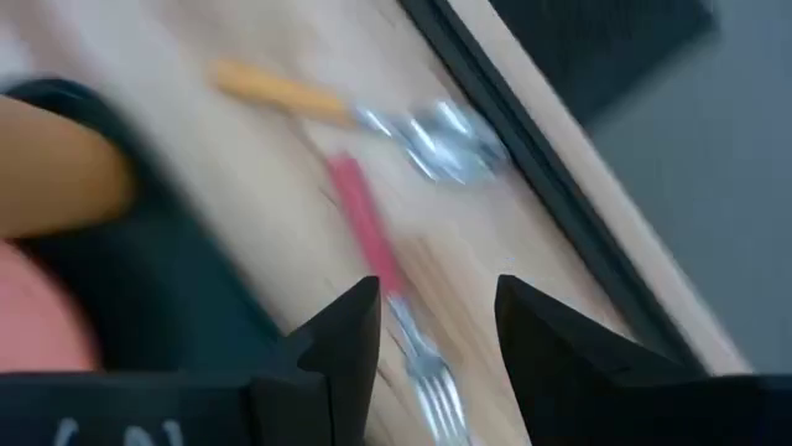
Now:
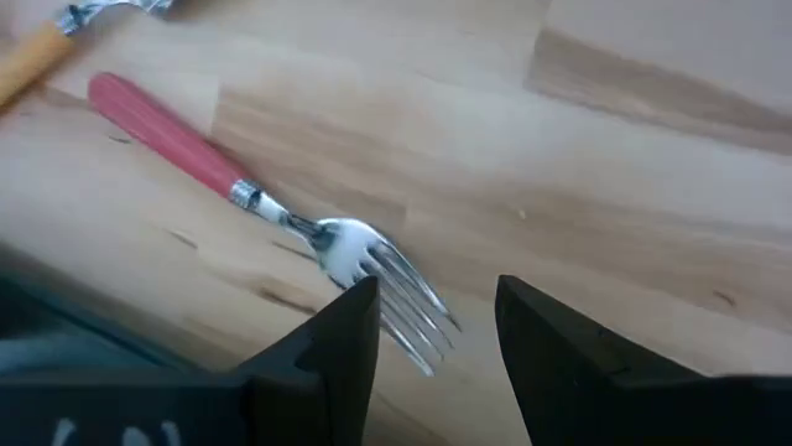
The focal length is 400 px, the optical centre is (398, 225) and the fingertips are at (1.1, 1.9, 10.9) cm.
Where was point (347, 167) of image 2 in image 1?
[450, 320]
